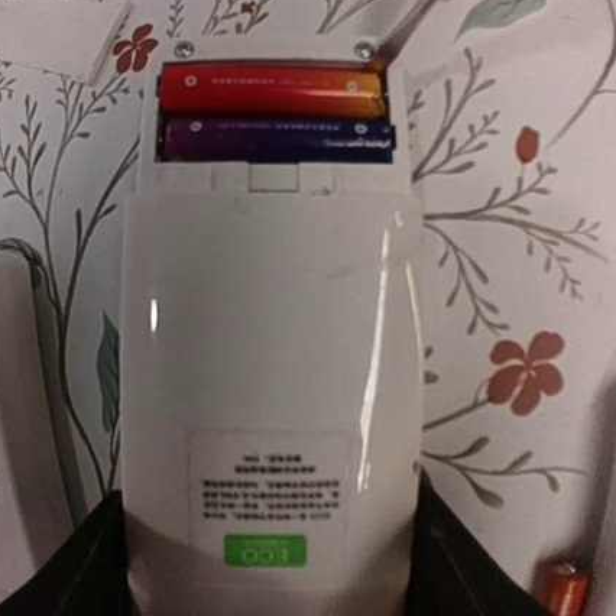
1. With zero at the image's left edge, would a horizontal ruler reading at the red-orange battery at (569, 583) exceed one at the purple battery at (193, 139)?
Yes.
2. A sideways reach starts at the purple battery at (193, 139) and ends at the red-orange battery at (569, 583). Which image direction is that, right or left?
Right.
